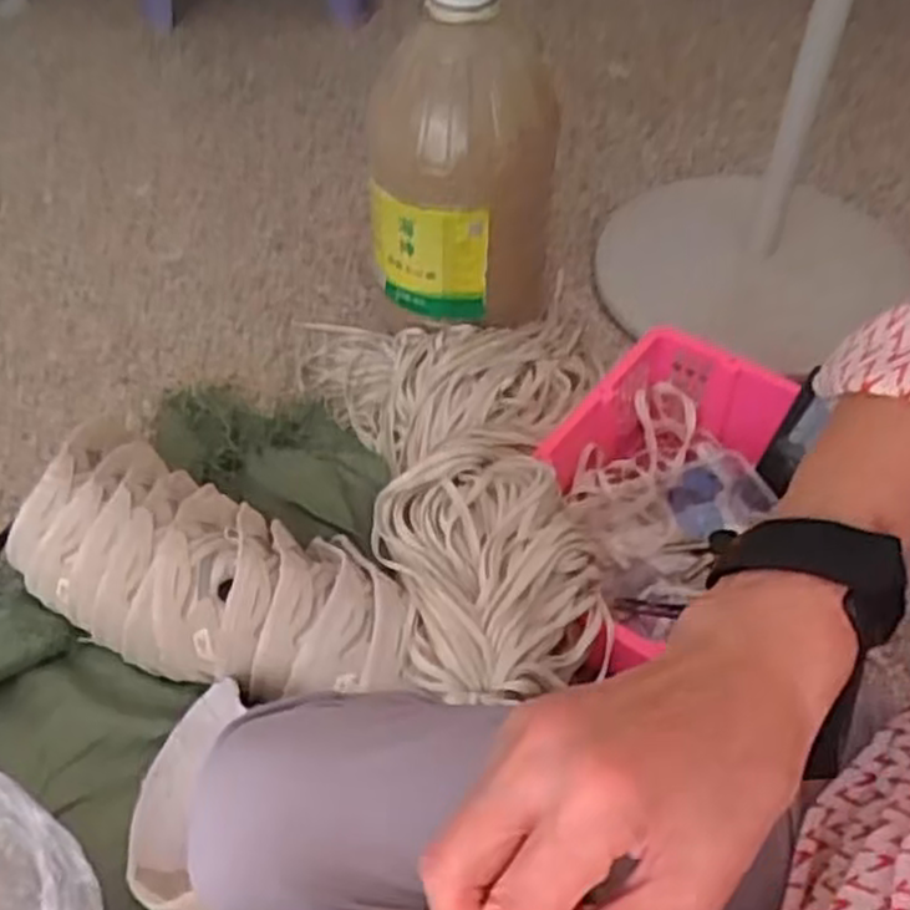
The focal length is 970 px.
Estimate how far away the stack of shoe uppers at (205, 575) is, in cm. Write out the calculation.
Edges: (31, 489), (396, 686)
Physical size ≈ 37.9 cm
Size in the image = √((396 - 31)² + (686 - 489)²) = 415 px
Distance from the camera = focal length · physical size / size in the image = 970 · 37.9 / 415 = 88.6 cm
